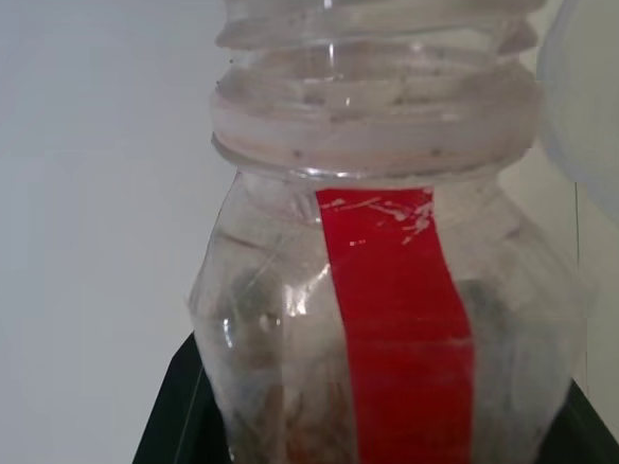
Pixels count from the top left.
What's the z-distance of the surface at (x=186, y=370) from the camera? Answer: The surface at (x=186, y=370) sits about 67 millimeters away.
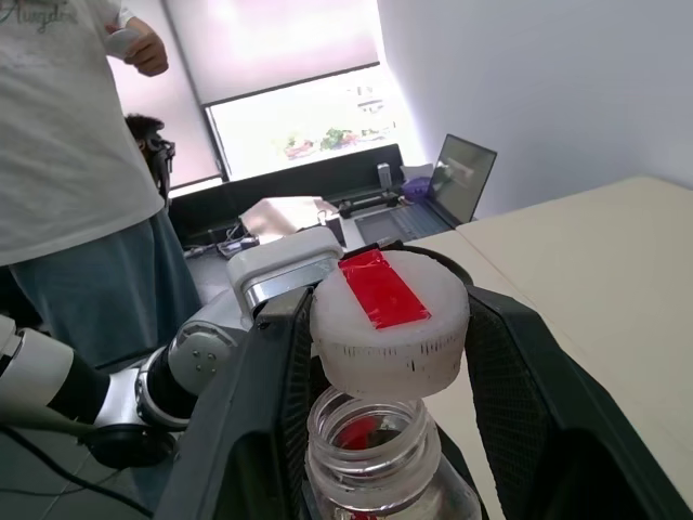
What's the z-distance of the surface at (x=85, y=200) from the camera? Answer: The surface at (x=85, y=200) sits about 875 millimeters away.
